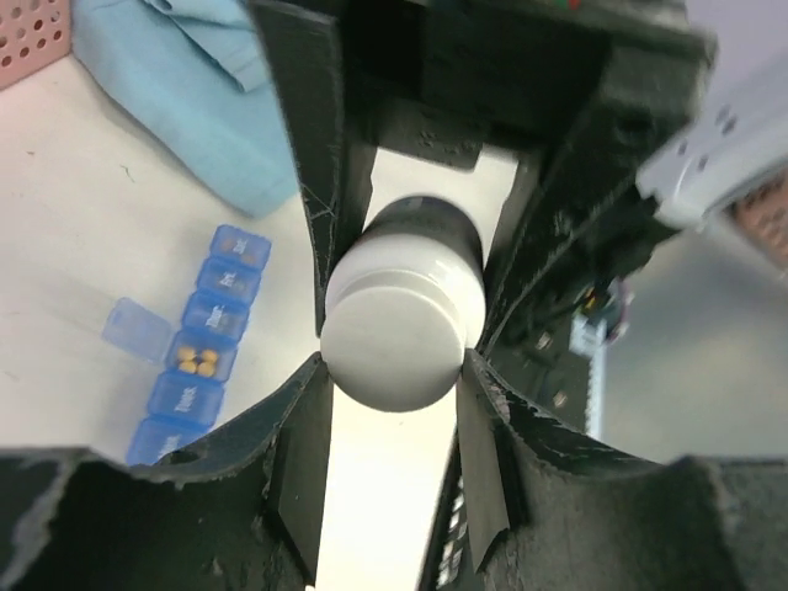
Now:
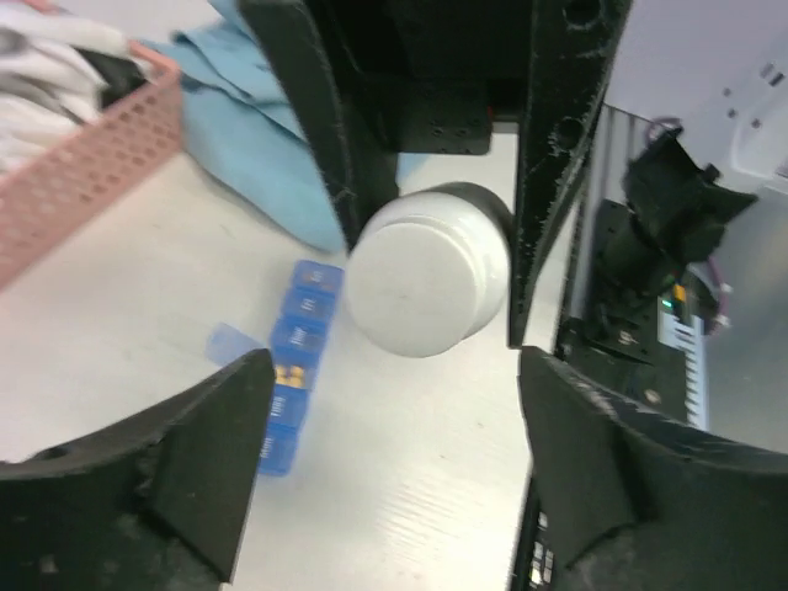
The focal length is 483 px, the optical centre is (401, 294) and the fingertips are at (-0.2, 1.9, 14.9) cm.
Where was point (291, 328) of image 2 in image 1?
[206, 306]
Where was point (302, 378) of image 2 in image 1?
[215, 364]
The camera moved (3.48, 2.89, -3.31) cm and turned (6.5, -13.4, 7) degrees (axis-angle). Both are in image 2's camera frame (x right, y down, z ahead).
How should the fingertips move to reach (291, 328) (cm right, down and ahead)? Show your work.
Match in image 1: (206, 306)
Lens distortion: small
Corrected for the turn = (206, 306) rotated by (-6.5, 13.4, -7) degrees = (332, 375)
Shift in y = 375 - 328 = 47 px
Pixels from centre = 375 - 294 = 81 px
Depth = (focal length · move down - pixels from centre · move ahead) / shift = (483 · 2.89 - 81 · (-3.31)) / 47 = (1395.87 - (-268.11)) / 47 = 1663.98 / 47 = 35.4 cm
Right of the camera = (x - centre x) · depth / focal length = (291 - 401) · 35.4 / 483 = -8.1 cm
Down from the camera = (y - centre y) · depth / focal length = (328 - 294) · 35.4 / 483 = 2.5 cm
From the fingertips = (right, down, depth) - fingertips = (-8.1, 2.5, 35.4) - (-0.2, 1.9, 14.9) = (-7.9, 0.6, 20.5) cm
Would closing now pinch that exact spot? no
